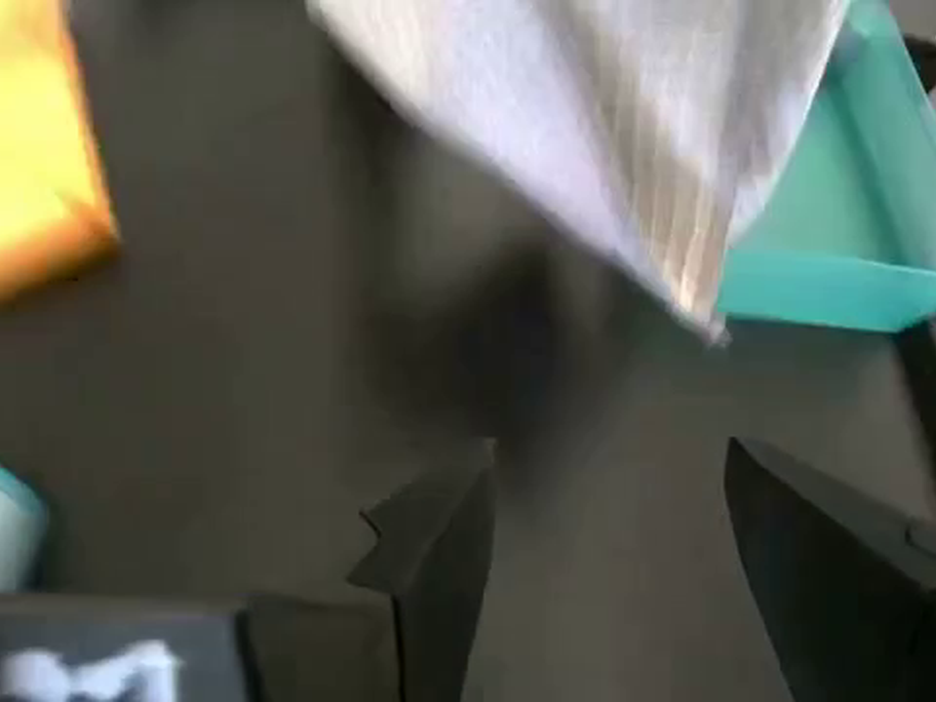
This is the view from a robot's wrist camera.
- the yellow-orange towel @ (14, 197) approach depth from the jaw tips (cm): 19
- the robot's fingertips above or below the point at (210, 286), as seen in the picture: below
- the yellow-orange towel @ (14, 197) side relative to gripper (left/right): left
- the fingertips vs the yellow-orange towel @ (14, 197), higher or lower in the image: lower
